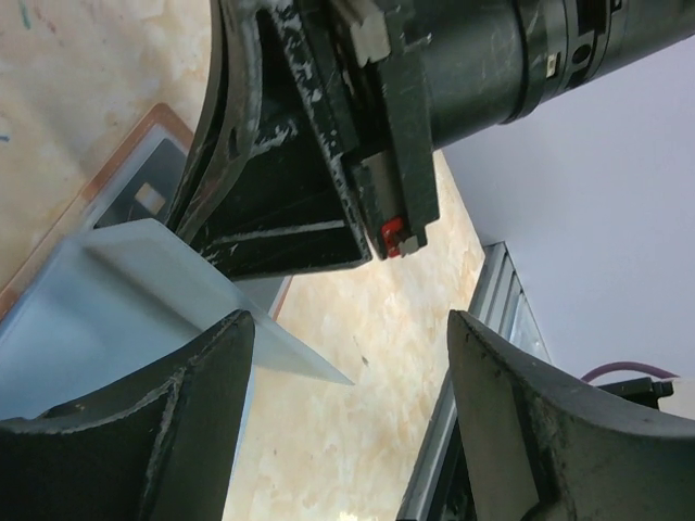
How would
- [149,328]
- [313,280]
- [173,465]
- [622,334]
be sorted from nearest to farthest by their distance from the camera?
[173,465] < [149,328] < [313,280] < [622,334]

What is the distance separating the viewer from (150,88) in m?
0.207

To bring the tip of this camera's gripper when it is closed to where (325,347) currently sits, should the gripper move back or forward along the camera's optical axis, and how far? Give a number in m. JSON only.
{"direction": "forward", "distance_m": 0.119}

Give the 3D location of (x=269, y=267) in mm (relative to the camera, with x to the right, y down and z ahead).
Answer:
(-28, 3, 173)

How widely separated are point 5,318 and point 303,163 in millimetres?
102

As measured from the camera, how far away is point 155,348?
7.03 inches

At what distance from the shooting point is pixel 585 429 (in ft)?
0.205

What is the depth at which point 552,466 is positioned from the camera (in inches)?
2.85

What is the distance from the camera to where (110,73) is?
19.3 cm

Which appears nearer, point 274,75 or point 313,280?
point 274,75

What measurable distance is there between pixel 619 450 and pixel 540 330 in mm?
652

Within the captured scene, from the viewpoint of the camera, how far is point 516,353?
10.5 cm

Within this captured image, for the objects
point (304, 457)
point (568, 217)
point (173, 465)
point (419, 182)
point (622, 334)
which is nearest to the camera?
point (173, 465)

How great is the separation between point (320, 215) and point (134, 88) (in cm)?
11.2

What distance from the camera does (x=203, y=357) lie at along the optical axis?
0.333 ft

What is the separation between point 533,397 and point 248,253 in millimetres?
114

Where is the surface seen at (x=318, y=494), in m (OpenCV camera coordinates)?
(-0.015, 0.119, 0.237)

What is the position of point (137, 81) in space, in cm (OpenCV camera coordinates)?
(-9.1, -7.8, 20.3)

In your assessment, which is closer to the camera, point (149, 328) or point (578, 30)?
point (578, 30)

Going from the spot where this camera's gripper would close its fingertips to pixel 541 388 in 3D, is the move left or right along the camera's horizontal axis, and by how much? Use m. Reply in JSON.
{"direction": "right", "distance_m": 0.035}

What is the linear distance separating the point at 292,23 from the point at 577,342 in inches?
25.79

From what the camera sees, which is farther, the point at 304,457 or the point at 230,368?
the point at 304,457

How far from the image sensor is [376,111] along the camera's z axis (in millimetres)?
119

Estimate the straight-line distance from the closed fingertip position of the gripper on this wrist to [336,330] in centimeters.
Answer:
13.2

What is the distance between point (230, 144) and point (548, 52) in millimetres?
90

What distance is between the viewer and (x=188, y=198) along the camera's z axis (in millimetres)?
160

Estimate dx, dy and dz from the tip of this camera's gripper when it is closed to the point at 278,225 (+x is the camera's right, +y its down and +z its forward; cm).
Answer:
(-2.3, -3.1, 0.7)
